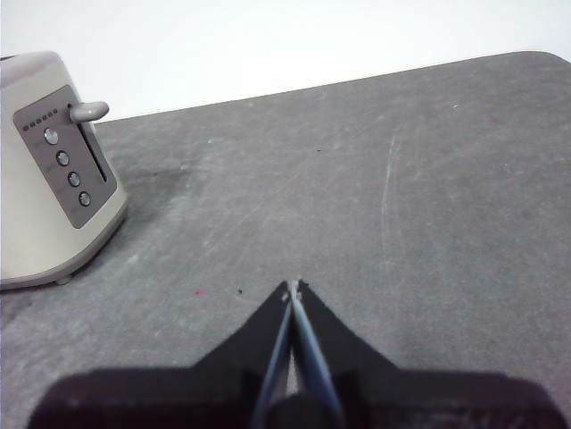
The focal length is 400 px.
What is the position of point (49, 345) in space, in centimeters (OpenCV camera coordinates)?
(-18.5, 10.1, 30.8)

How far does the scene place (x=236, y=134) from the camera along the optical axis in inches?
24.08

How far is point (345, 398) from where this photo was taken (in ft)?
0.211

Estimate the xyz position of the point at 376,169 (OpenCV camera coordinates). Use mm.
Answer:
(91, -48, 441)

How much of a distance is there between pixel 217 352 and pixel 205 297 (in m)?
0.244

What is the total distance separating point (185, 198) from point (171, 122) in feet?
0.996

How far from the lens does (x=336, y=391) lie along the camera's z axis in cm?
7.0

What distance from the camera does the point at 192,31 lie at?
687 millimetres

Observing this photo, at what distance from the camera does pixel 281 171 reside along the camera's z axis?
0.481 meters

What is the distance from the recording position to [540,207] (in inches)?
13.11

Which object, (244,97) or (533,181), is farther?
(244,97)

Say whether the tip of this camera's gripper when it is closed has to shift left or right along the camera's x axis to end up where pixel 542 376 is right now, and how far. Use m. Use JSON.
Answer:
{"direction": "right", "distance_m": 0.133}

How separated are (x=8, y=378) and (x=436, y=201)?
368 mm

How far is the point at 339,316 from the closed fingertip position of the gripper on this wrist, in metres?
0.163

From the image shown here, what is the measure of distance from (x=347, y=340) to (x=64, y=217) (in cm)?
33.4

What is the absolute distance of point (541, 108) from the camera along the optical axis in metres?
0.483

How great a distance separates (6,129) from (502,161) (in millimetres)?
436

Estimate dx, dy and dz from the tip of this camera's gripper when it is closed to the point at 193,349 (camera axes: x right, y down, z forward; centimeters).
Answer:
(-7.0, 6.4, 15.5)

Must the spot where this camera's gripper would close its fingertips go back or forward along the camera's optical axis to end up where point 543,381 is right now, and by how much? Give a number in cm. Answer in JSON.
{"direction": "forward", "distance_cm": 9.2}

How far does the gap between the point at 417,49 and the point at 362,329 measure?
57.4 centimetres

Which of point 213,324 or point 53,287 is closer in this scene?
point 213,324

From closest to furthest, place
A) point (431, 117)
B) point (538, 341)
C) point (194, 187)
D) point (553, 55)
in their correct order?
point (538, 341)
point (194, 187)
point (431, 117)
point (553, 55)

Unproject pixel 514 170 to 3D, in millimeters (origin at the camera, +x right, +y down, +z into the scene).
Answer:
(211, -41, 385)

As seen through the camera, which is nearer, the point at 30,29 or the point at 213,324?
the point at 213,324

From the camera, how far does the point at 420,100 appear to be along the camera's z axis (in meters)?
0.581

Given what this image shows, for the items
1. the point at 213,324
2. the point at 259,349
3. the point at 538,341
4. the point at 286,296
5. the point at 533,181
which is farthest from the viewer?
the point at 533,181

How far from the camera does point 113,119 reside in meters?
0.789
